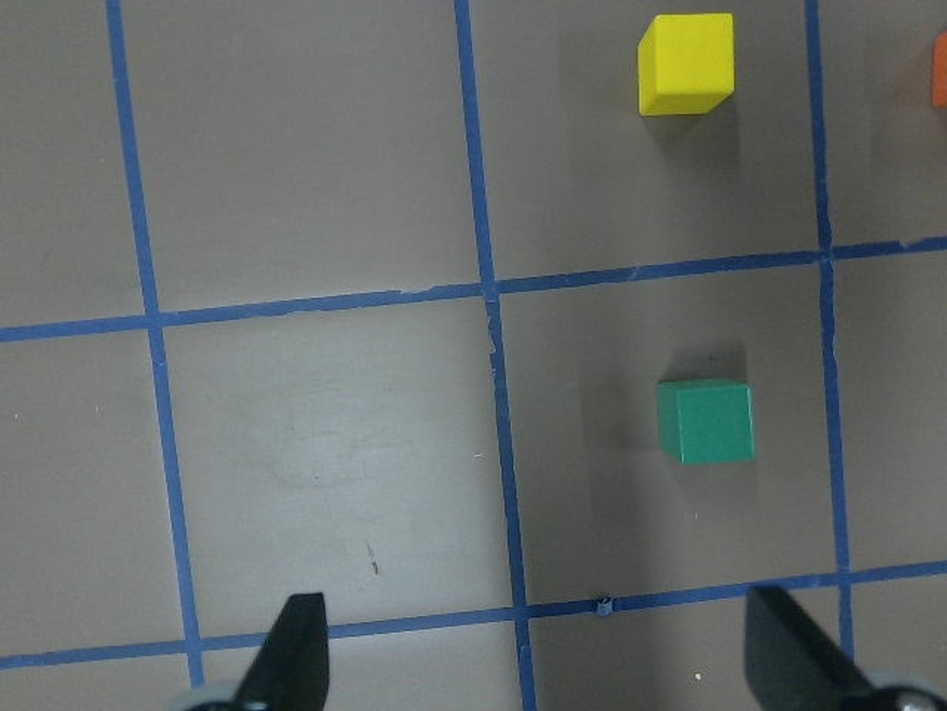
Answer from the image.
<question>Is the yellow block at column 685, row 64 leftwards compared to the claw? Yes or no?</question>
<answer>No.</answer>
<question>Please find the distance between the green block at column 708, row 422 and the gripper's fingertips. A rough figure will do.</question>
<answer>The distance separating the green block at column 708, row 422 from the fingertips is 0.32 m.</answer>
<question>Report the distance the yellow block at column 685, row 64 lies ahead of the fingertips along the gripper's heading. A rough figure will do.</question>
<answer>For the fingertips to be even with the yellow block at column 685, row 64, the arm must advance 0.29 m.</answer>
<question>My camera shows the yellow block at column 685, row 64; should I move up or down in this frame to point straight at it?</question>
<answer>Per the wrist feed, pointing the jaws at the yellow block at column 685, row 64 needs a move up.</answer>
